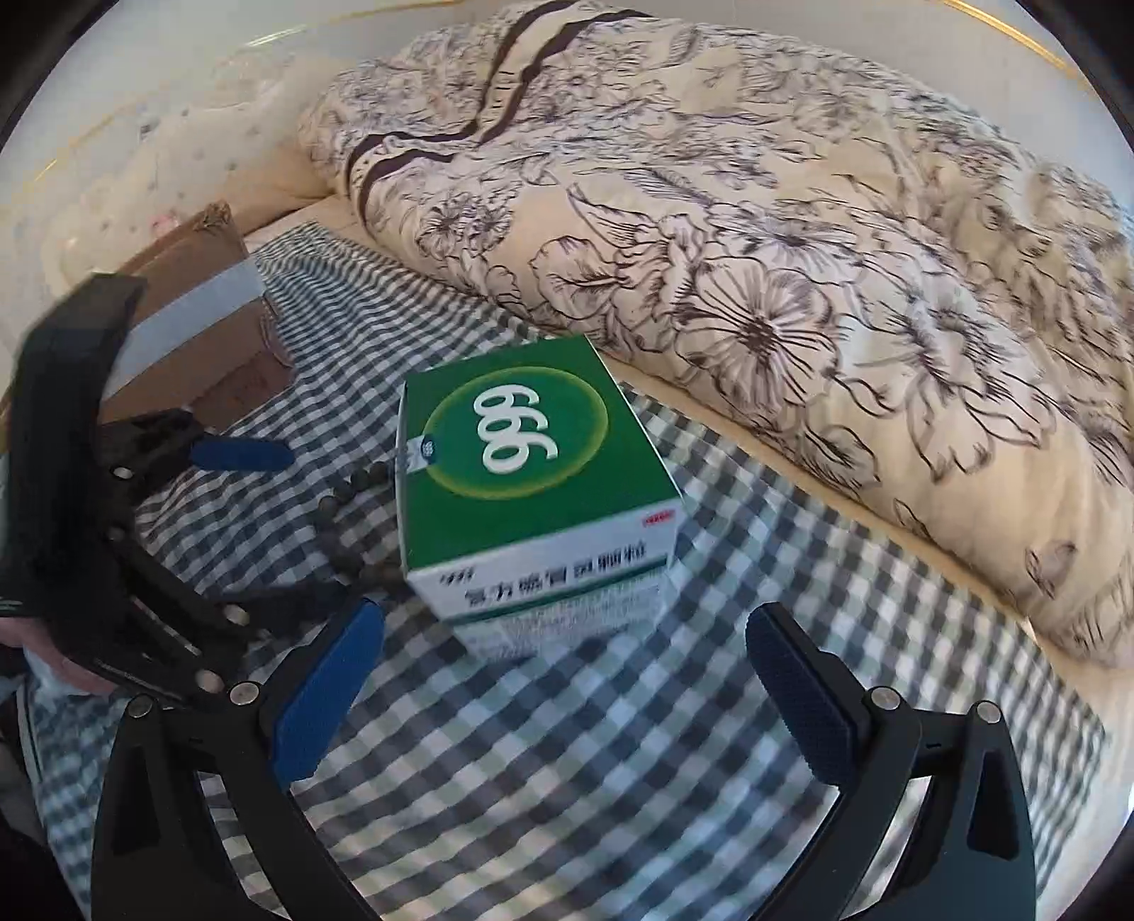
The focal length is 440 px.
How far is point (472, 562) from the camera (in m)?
0.106
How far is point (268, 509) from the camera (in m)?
0.213
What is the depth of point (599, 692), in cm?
15.1
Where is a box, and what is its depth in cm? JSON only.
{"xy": [541, 506], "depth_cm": 11.3}
